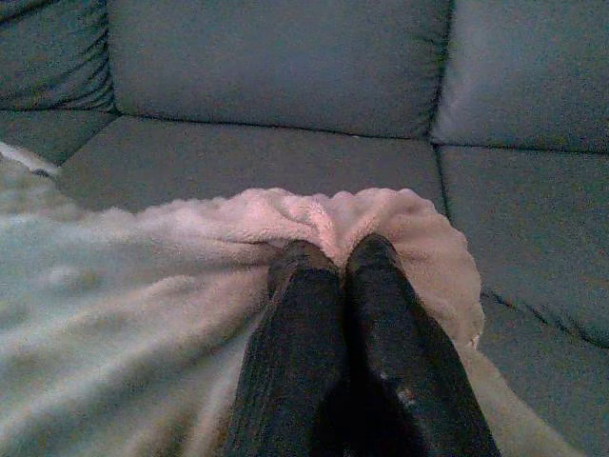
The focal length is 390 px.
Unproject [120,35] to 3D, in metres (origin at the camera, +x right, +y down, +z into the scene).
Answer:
(-0.293, -0.298, 0.604)

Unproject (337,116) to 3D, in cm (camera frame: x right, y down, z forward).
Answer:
(4.8, -16.1, 57.5)

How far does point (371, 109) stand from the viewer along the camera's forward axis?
568mm

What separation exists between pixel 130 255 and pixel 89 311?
21 mm

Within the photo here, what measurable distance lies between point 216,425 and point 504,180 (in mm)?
518

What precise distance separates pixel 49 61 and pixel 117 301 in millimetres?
687

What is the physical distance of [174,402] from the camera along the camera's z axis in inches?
3.03

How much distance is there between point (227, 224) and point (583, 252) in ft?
1.423

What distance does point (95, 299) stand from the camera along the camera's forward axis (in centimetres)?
10.1

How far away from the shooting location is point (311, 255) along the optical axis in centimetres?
8.5

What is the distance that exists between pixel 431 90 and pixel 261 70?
25.1 centimetres

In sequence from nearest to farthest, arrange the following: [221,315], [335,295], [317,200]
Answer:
[335,295] < [221,315] < [317,200]

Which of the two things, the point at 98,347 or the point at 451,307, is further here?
the point at 451,307

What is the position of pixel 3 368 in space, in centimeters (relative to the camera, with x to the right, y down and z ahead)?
(-6.3, 3.0, 8.0)

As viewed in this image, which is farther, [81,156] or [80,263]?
[81,156]

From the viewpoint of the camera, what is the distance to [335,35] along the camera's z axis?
1.765 feet

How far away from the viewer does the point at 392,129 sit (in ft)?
1.899

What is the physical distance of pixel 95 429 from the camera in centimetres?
7.2

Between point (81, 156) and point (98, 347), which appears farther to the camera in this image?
point (81, 156)

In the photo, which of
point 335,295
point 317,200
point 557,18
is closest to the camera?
point 335,295

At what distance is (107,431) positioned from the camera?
0.072 meters

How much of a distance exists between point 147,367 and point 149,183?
18.04 inches

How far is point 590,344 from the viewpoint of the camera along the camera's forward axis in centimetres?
34.2
